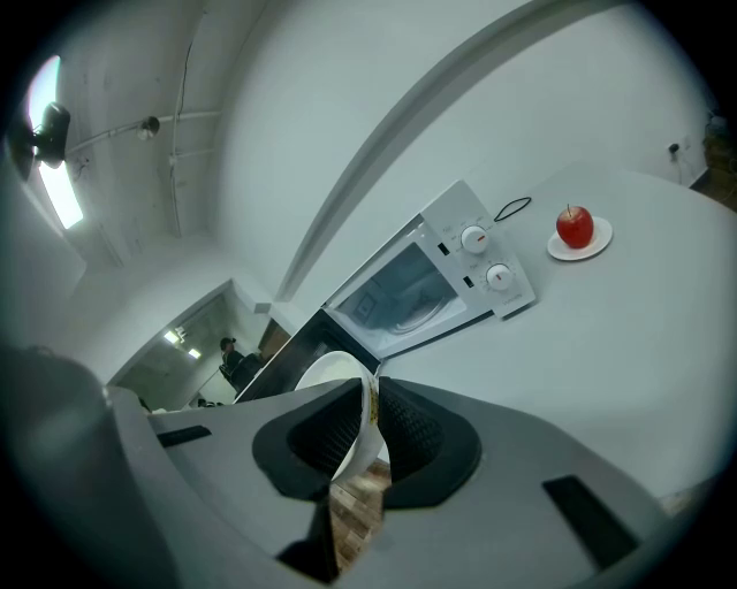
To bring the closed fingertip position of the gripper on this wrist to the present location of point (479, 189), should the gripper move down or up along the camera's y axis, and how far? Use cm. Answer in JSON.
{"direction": "up", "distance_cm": 61.0}

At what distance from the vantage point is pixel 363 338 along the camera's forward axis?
1.585 ft

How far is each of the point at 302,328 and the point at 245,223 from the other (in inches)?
70.67

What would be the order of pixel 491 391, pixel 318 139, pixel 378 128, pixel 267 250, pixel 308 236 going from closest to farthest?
pixel 491 391, pixel 378 128, pixel 318 139, pixel 308 236, pixel 267 250

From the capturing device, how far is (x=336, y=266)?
155.0cm

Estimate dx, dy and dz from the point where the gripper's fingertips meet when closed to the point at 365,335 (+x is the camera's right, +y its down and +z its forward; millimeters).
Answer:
(-1, 77, 388)

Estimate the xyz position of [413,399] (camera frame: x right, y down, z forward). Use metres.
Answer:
(0.021, 0.051, 0.073)

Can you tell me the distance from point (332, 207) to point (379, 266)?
3.559 feet

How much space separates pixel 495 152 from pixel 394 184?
0.607 metres

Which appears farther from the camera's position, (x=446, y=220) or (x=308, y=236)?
(x=308, y=236)

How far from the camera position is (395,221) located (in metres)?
1.115

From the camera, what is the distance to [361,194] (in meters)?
1.101

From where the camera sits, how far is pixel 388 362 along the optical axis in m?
0.486

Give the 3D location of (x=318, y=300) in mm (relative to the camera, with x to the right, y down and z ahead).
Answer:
(-578, 119, 1966)

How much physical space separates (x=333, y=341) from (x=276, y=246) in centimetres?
147.0

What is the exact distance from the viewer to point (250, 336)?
343.1 cm

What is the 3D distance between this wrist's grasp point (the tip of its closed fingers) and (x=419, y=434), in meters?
0.054

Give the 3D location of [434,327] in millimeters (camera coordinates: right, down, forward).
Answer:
(150, 84, 377)

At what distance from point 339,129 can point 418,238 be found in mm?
998

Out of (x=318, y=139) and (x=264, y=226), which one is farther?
(x=264, y=226)

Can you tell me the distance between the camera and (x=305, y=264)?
5.569 feet

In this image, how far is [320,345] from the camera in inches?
16.58

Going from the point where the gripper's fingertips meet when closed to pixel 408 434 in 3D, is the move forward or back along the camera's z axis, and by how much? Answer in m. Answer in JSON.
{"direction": "back", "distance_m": 0.036}

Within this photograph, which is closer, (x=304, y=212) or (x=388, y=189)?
(x=388, y=189)

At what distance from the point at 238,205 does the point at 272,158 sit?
744mm

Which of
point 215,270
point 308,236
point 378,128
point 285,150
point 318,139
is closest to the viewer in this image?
point 378,128

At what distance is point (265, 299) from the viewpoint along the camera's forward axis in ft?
6.958
